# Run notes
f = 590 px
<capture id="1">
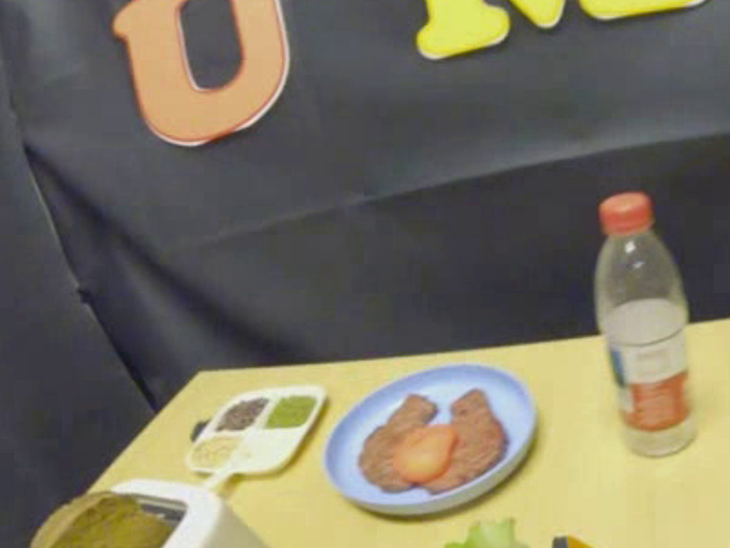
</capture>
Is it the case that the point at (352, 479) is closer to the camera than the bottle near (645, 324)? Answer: No.
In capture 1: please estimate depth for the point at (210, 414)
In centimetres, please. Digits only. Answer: 79.4
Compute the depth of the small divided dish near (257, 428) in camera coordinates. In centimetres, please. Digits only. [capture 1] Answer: 67.1
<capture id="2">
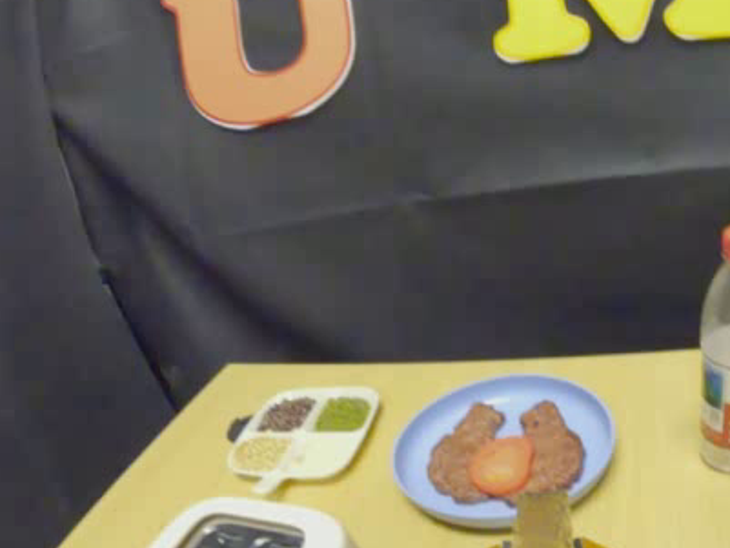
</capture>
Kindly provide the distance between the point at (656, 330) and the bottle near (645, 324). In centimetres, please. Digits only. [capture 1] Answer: 0.9
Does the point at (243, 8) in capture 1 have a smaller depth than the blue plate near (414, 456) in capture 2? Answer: No.
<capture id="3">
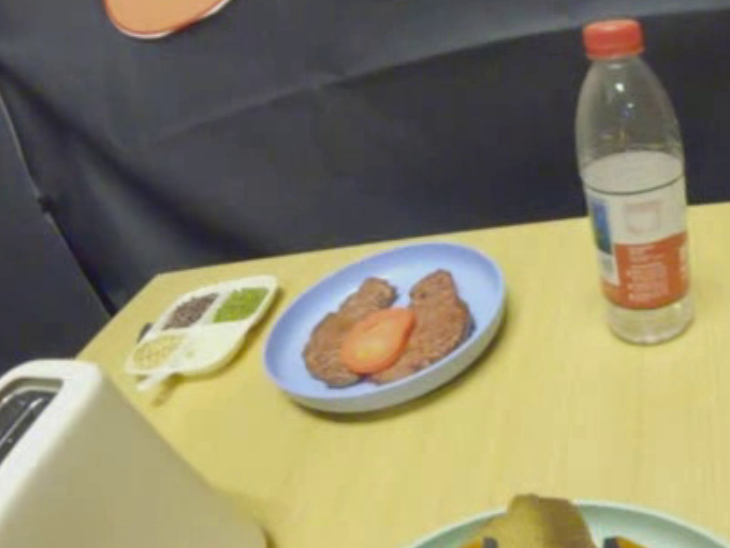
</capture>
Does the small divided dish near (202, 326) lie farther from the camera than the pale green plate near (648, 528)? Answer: Yes.
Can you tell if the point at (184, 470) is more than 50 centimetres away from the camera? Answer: No.
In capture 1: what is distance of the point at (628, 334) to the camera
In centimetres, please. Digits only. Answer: 38.1
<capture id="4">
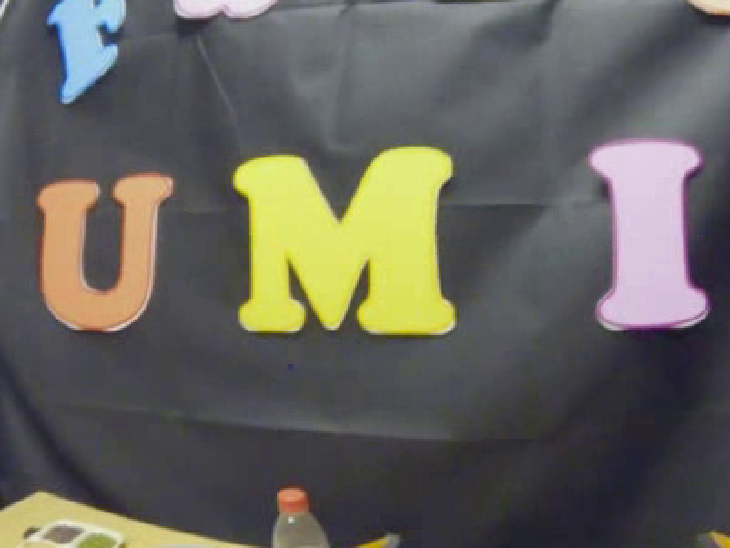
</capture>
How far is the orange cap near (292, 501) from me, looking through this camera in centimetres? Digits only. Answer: 58.1
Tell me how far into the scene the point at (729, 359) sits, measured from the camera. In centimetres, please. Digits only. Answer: 73.4
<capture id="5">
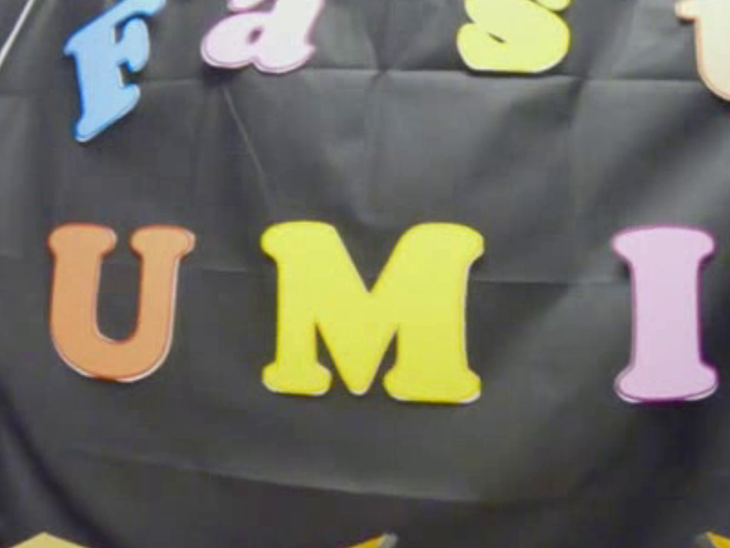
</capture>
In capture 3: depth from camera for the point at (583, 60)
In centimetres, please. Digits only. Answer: 59.2
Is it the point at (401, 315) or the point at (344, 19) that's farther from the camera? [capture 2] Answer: point at (401, 315)
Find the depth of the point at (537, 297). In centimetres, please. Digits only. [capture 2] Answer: 78.5
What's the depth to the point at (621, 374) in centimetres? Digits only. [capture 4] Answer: 78.2
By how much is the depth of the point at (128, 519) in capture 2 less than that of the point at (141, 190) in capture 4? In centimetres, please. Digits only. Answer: 46.1
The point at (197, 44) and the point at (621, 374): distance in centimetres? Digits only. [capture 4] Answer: 99.8
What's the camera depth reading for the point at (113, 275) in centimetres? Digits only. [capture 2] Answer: 101.2
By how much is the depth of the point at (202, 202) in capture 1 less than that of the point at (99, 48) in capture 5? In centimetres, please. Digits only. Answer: 22.4
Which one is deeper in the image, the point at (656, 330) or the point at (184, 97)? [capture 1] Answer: point at (184, 97)
